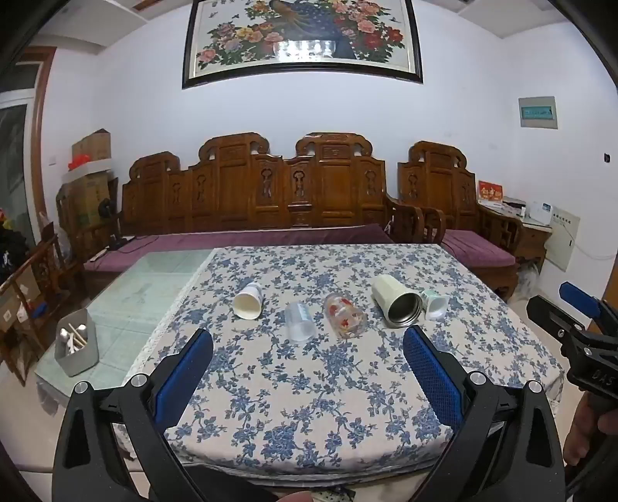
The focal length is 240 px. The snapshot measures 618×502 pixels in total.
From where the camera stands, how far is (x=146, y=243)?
139.9 cm

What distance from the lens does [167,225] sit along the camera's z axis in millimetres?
1573

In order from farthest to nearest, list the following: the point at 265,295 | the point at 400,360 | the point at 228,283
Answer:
the point at 228,283 > the point at 265,295 > the point at 400,360

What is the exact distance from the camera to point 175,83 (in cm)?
124.1

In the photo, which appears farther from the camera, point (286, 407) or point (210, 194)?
point (210, 194)

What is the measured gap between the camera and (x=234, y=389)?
0.357 metres

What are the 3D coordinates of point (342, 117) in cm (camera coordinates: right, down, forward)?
(23.3, -100.5, 141.1)

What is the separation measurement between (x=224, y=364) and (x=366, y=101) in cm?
173.0

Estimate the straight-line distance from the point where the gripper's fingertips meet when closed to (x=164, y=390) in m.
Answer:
0.086

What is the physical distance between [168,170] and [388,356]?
1.861m

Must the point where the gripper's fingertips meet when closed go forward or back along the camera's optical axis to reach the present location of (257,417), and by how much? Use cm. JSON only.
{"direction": "forward", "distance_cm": 18.1}

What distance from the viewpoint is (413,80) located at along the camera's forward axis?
4.097 ft

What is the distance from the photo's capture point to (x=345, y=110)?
4.567 ft

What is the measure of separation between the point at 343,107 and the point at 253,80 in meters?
0.672

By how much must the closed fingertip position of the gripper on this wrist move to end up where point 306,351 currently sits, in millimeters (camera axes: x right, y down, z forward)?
(-4, 143, 318)

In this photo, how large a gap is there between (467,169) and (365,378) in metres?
1.863

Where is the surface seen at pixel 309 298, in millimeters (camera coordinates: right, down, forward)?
(3, 95, 625)

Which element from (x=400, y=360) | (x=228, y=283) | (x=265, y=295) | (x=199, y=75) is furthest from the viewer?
(x=199, y=75)

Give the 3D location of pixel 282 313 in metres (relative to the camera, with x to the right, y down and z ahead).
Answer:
(-0.064, 0.125, 0.565)

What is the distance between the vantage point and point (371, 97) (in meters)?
1.343

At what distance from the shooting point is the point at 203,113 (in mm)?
1374

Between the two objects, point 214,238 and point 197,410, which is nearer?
point 197,410

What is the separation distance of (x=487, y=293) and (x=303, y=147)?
54.36 inches

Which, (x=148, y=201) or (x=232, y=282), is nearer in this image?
(x=232, y=282)

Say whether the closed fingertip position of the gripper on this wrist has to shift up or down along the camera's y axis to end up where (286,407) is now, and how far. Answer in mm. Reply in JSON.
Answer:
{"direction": "down", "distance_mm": 199}

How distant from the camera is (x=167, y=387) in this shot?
62mm

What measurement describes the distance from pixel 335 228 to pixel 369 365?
1166 mm
